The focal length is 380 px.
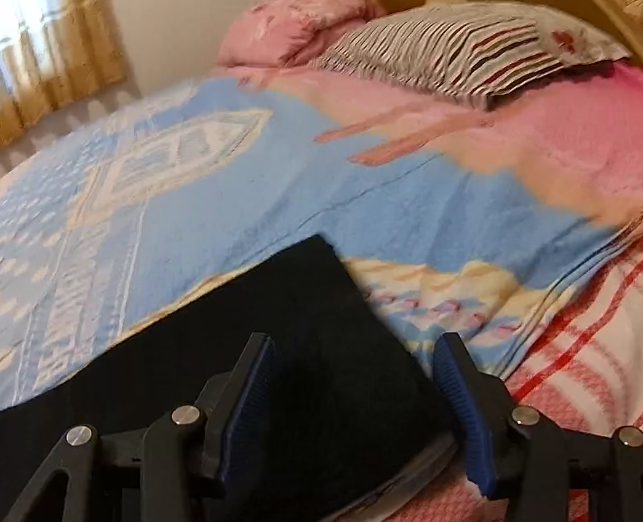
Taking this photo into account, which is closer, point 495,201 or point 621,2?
point 495,201

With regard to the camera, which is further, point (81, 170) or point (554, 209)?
point (81, 170)

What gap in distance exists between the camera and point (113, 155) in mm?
647

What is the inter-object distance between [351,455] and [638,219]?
17.5 cm

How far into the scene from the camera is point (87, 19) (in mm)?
1510

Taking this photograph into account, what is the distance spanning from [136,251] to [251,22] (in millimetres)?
993

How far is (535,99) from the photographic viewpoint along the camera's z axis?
337mm

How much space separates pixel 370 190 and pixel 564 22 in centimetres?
47.4

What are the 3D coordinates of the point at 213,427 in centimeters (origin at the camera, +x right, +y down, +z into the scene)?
(-2.3, 3.4, 7.1)

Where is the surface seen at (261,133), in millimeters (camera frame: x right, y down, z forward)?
(-85, -176, 501)

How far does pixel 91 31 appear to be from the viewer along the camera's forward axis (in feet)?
5.109

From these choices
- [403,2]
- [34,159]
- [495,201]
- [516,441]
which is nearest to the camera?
[516,441]

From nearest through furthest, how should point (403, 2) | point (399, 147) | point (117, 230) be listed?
point (399, 147) < point (117, 230) < point (403, 2)

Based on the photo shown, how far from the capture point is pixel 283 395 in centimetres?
11.5

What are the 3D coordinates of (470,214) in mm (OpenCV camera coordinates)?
(81, -25, 194)

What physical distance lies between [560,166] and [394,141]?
16.6cm

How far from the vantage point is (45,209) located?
521 millimetres

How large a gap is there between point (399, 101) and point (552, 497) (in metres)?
0.504

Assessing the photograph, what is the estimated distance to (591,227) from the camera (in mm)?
149

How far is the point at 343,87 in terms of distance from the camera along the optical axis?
1.977ft

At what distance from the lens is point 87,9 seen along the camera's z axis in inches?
58.18

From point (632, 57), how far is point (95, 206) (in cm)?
85.5

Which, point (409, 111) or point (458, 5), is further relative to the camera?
point (458, 5)
